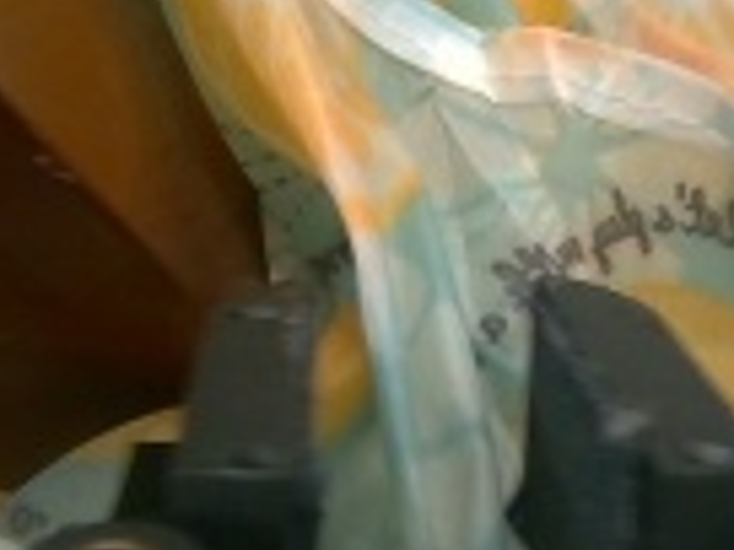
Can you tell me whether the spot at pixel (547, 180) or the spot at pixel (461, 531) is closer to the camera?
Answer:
spot at pixel (461, 531)
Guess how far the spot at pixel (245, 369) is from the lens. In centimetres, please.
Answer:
8.7
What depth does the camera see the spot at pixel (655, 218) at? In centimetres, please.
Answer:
11.8
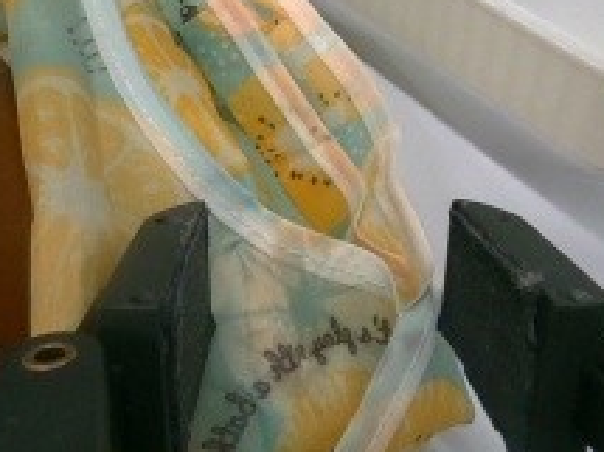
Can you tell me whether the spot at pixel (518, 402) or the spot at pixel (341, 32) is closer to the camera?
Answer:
spot at pixel (518, 402)
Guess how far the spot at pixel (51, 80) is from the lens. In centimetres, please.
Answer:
10.5
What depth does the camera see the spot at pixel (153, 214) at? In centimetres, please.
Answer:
9.6
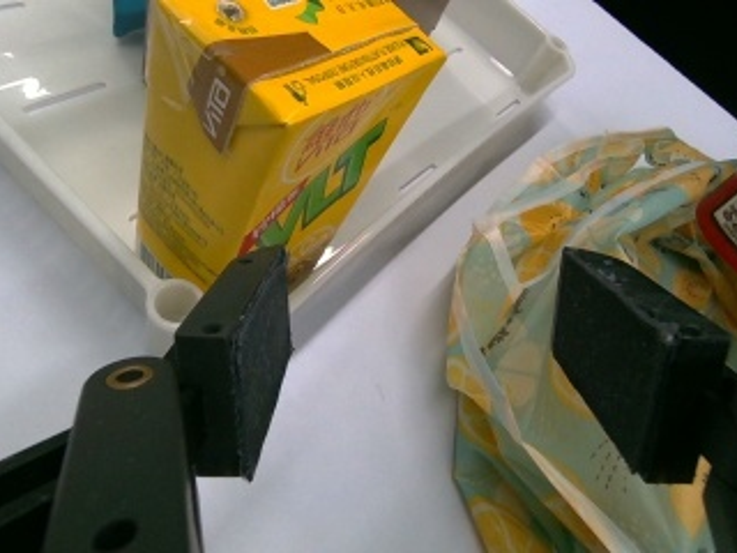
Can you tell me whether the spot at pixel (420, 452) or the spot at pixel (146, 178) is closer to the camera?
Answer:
spot at pixel (146, 178)
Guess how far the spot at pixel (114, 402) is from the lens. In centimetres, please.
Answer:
6.5
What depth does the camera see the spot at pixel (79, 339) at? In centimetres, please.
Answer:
16.8
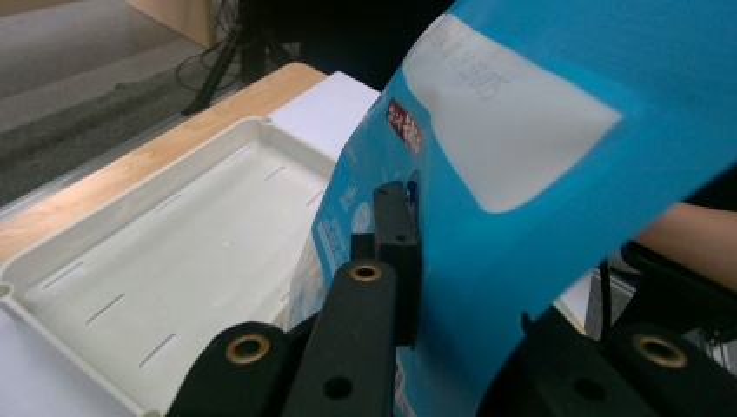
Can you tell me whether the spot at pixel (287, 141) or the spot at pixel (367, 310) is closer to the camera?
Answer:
spot at pixel (367, 310)
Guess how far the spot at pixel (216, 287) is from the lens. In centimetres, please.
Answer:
36.9
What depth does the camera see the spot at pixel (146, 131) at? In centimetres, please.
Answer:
142.0
